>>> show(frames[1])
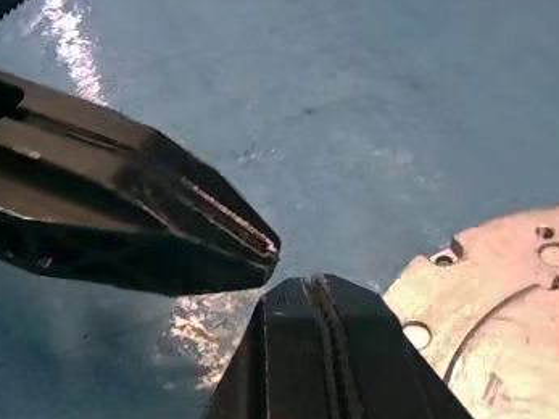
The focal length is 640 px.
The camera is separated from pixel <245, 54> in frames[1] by 23.9 cm.
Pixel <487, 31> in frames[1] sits 24.0 cm from the camera.
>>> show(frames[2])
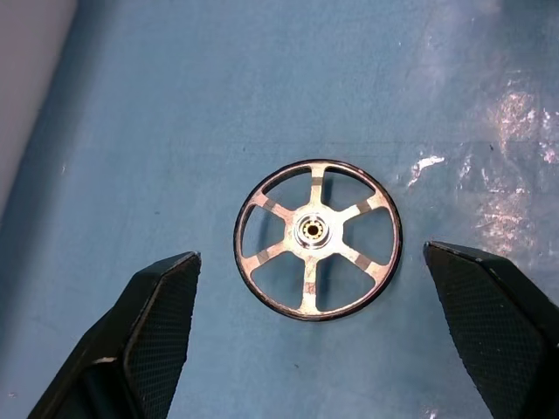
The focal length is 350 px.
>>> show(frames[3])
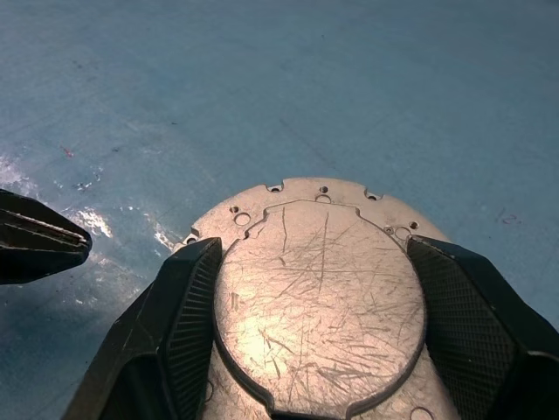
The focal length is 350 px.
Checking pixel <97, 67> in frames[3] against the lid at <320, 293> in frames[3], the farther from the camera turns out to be pixel <97, 67> in frames[3].
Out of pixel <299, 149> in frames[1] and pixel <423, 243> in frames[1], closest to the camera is pixel <423, 243> in frames[1].
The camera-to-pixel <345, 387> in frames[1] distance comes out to 7.0 cm.
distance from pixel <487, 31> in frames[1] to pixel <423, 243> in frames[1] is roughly 10.5 cm
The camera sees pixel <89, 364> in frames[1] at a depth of 15.3 cm.
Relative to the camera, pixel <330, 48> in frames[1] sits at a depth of 23.8 cm.
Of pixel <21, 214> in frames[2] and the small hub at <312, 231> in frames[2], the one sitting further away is pixel <21, 214> in frames[2].
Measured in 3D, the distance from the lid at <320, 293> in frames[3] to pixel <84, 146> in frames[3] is 16.9 cm.
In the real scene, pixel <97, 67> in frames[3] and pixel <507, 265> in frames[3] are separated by 27.8 cm, point to point.
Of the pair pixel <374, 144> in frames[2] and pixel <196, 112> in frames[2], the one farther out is pixel <196, 112> in frames[2].
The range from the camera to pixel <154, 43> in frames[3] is 26.4 cm.
